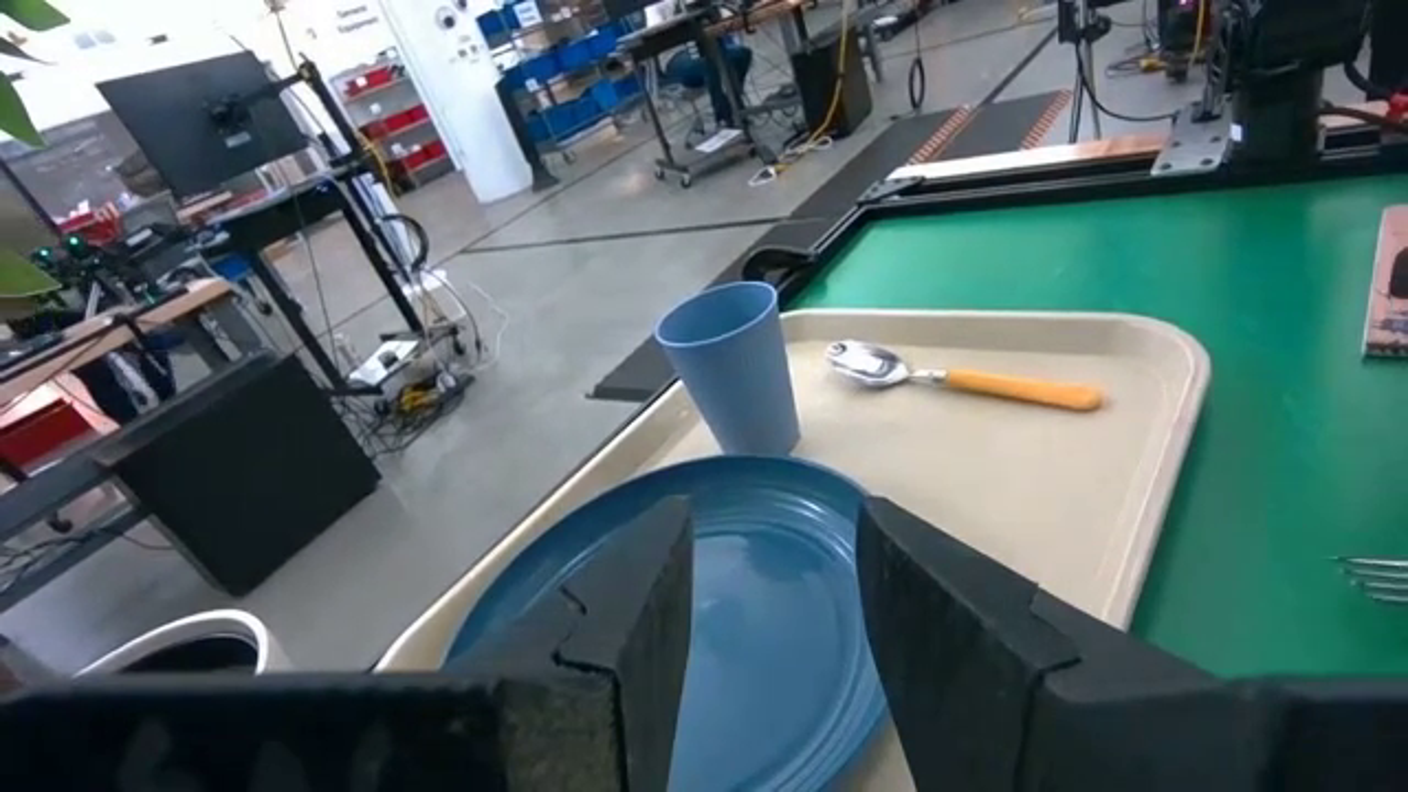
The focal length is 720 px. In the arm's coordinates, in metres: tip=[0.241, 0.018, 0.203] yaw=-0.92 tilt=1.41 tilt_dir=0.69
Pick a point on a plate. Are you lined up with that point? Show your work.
Plate: pixel (727, 575)
Where the gripper would land if it went straight down: below the picture
Offset right in the picture ≈ -0.056 m
Offset up in the picture ≈ 0.221 m
Picture right, in the arm's axes = (cos(yaw), sin(yaw)) = (cos(-0.92), sin(-0.92)) = (0.606, -0.796)
Picture up, in the arm's axes = (-sin(yaw), cos(yaw)) = (0.796, 0.606)
Move = offset right × picture right + offset up × picture up = -0.056 × (0.606, -0.796) + 0.221 × (0.796, 0.606) = (0.142, 0.179) m
New position = tip + move = (0.241, 0.018) + (0.142, 0.179) = (0.383, 0.197) m
Distance to move = √(0.142² + 0.179²) = 0.228 m
Lined up (within 0.02 m)? 0.228 ≥ 0.02, so no
